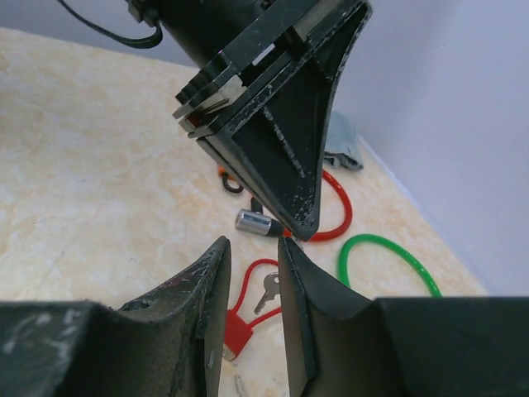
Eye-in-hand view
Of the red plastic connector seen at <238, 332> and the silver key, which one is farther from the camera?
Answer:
the silver key
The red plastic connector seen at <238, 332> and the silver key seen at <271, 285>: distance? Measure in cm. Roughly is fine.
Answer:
9 cm
